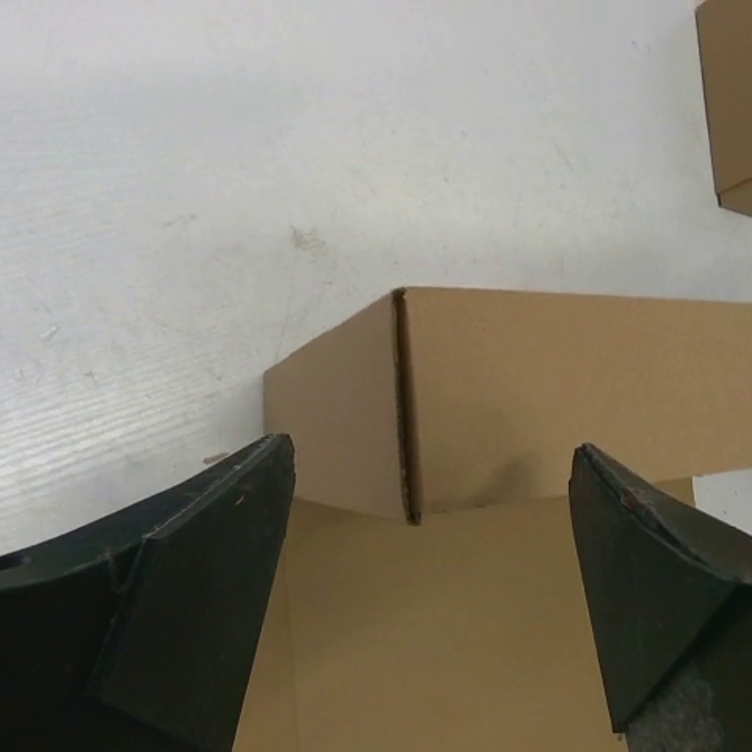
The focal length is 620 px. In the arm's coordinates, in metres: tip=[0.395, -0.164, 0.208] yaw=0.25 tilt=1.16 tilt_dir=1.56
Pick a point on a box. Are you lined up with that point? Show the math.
Box: pixel (437, 635)
Going straight down, the gripper lands at: (390, 459)
Offset right in the image: about 0.108 m
Offset up in the image: about -0.084 m
Image right, in the arm's axes = (cos(yaw), sin(yaw)) = (cos(0.25), sin(0.25)) = (0.969, 0.247)
Image up, in the arm's axes = (-sin(yaw), cos(yaw)) = (-0.247, 0.969)
Move = offset right * image right + offset up * image up = 0.108 * (0.969, 0.247) + (-0.084) * (-0.247, 0.969) = (0.125, -0.055) m
Goal = tip + move = (0.395, -0.164) + (0.125, -0.055) = (0.520, -0.219) m
Distance to move = sqrt(0.125^2 + (-0.055)^2) = 0.137 m
Lined up (within 0.02 m)? 0.137 >= 0.02, so no
